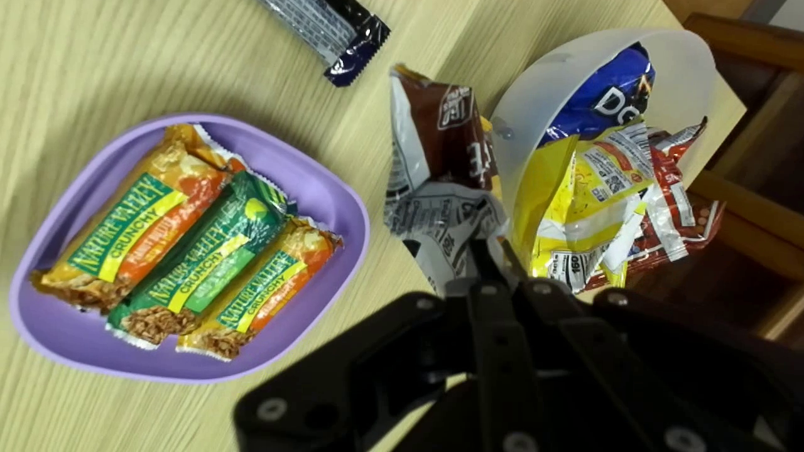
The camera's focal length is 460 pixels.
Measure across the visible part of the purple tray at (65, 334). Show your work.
Actual span ≈ 18.7 cm
Opposite edges: (72, 182), (296, 341)
Apparent span = √((296 − 72)² + (341 − 182)²) = 275 px
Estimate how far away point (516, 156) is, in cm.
30.2
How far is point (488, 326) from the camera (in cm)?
10.5
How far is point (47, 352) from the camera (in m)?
0.248
